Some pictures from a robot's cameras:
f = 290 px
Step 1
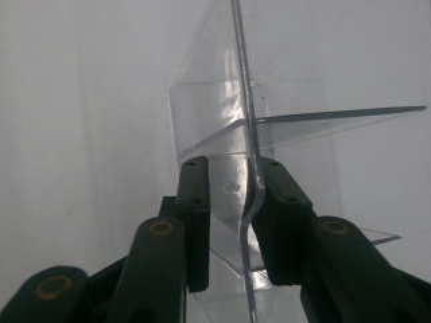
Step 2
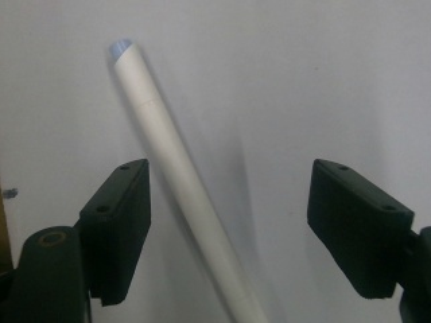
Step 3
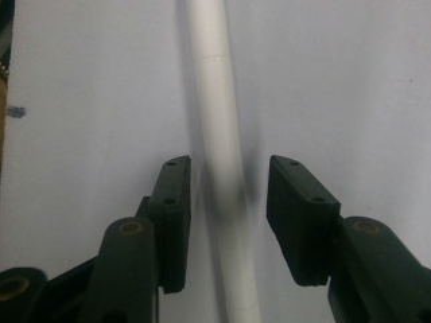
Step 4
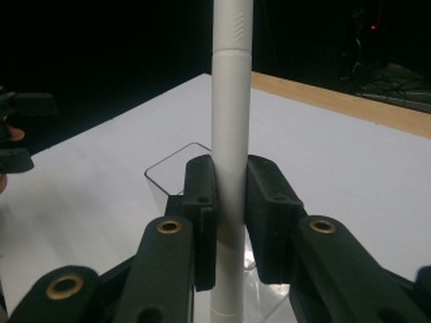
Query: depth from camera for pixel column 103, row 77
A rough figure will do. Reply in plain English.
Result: Estimated at 731 millimetres.
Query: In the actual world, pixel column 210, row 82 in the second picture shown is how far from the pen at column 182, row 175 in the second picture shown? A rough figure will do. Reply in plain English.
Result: That's roughly 45 millimetres.
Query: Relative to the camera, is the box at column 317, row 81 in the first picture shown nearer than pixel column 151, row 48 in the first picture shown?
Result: no
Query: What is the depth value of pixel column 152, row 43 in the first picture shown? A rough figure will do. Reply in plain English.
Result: About 166 millimetres from the camera.
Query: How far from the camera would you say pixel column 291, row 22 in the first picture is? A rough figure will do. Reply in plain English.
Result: The camera is 197 millimetres from pixel column 291, row 22 in the first picture.
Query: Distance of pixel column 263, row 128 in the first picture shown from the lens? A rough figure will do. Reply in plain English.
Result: 182 millimetres or so.
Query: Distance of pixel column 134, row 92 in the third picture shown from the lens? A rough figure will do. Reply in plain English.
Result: About 104 millimetres.
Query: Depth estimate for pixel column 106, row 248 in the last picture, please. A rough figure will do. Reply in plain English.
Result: 327 millimetres or so.
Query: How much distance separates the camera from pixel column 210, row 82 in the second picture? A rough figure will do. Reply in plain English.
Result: Maybe 135 millimetres.
